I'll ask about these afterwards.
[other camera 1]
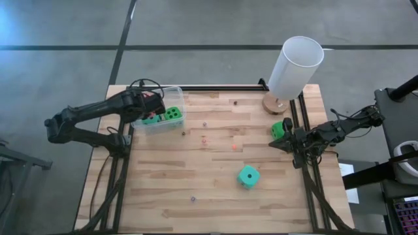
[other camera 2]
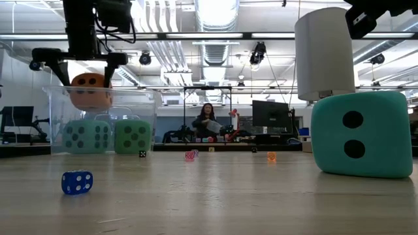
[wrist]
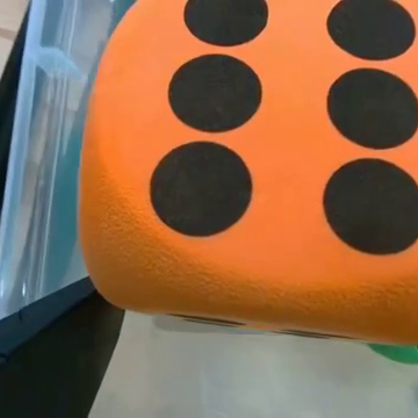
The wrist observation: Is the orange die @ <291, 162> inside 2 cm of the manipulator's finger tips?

no

